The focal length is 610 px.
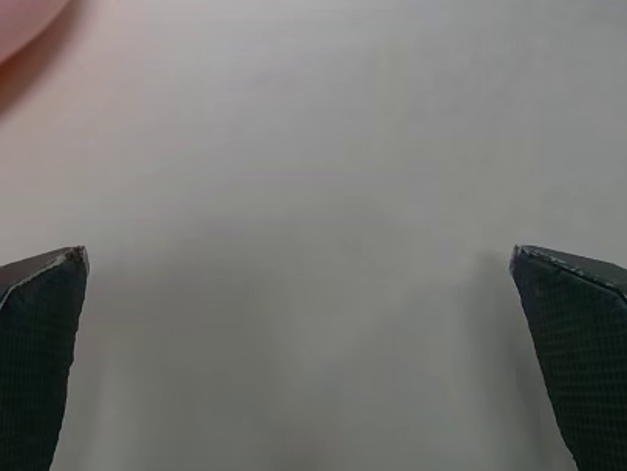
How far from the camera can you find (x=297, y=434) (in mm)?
100

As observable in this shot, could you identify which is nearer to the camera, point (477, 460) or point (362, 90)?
point (477, 460)

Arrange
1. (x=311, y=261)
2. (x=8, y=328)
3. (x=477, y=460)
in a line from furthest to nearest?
(x=311, y=261) > (x=477, y=460) > (x=8, y=328)

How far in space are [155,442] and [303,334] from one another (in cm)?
3.1

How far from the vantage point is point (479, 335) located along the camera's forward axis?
10.8 centimetres

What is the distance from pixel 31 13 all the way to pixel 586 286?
14.3 centimetres

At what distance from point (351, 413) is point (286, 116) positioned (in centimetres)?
7.7

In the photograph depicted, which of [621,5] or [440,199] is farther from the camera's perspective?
[621,5]

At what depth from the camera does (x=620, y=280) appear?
8.2 cm

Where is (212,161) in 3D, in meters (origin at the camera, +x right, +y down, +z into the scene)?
(-0.024, -0.018, 0.142)

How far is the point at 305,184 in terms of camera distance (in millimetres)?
134

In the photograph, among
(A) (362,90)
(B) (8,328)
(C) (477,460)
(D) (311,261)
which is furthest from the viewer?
(A) (362,90)

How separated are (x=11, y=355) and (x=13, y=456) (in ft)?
0.038

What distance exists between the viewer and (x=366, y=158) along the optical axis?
0.452ft

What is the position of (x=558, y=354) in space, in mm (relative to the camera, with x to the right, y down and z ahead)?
(34, 17, 91)

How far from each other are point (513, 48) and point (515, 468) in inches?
4.14

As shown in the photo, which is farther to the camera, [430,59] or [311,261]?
[430,59]

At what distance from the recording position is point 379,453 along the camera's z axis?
97mm

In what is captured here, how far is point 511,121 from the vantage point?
14.1 cm

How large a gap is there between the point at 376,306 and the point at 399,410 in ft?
0.063

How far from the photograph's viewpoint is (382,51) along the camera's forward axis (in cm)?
16.2

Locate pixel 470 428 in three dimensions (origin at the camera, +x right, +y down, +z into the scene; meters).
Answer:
(0.024, 0.030, 0.099)

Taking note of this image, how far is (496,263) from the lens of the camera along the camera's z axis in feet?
0.381
